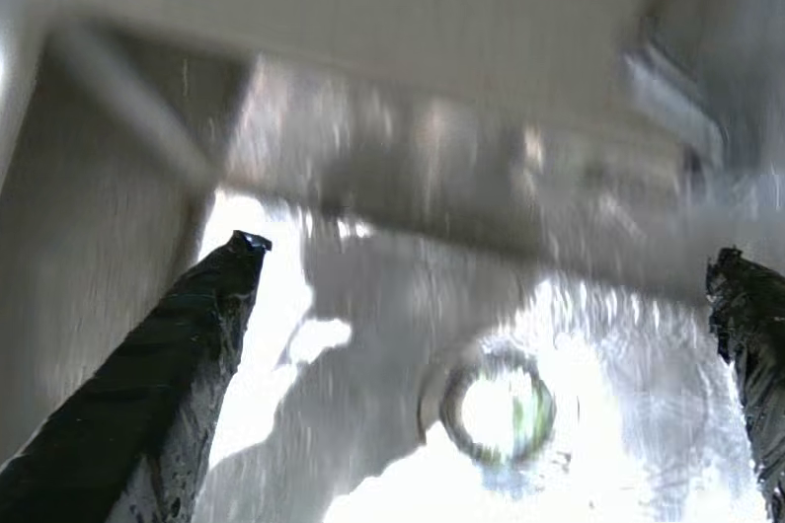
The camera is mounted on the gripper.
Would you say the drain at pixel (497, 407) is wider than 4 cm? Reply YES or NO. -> YES.
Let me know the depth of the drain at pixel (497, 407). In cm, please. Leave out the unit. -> 47.9
